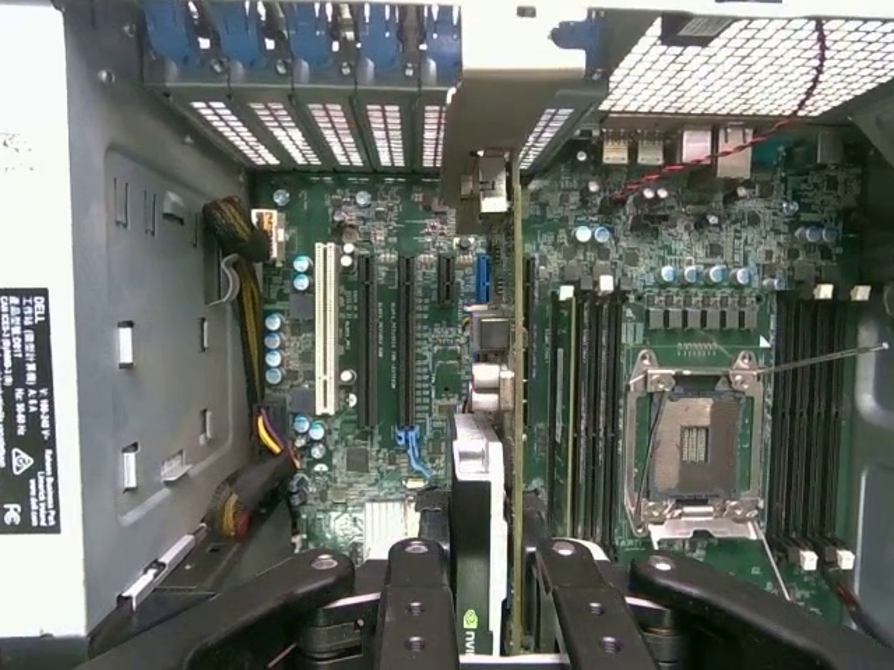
How far is the gpu at [478, 501] located from the motherboard at [418, 225]?
Answer:
Close to 192 mm.
To grasp the empty processor socket, what opening width is needed?
Answer:
76 mm, roughly.
Which is farther away in this picture, the gpu or the empty processor socket?
Answer:
The empty processor socket is further.
What's the camera depth reading for the motherboard?
Answer:
286 mm or so.
